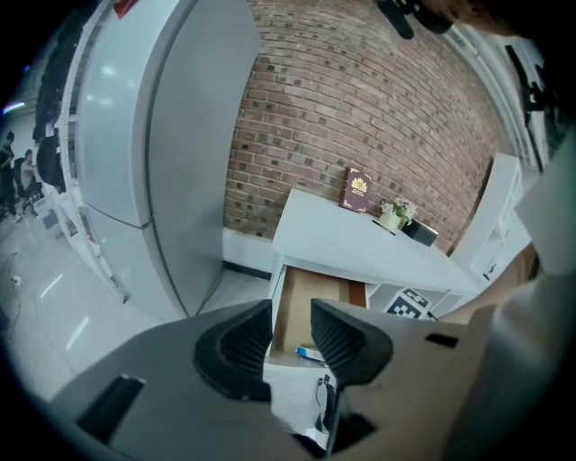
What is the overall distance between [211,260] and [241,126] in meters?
0.816

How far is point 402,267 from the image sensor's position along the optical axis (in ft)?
1.077

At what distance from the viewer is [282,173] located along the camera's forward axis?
73.3 centimetres

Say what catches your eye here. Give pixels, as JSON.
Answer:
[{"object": "drawer", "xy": [310, 297]}]

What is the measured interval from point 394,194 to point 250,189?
0.923m

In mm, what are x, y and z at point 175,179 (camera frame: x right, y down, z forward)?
(-351, -156, 328)

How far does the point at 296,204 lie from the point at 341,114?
22.59 inches

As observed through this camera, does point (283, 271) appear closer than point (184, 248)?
Yes

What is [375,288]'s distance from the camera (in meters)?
0.359

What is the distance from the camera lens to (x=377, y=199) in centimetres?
76.6

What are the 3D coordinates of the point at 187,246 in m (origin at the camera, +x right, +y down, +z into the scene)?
(-0.430, 0.067, 0.492)

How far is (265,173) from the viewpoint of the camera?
73.8 centimetres

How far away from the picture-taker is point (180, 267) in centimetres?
46.0

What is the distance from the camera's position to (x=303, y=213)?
44.1 centimetres

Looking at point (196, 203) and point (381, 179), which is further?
point (381, 179)

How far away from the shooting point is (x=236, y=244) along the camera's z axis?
97.0cm

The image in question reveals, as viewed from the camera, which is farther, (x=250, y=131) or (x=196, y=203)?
(x=250, y=131)

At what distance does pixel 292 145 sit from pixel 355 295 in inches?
29.97
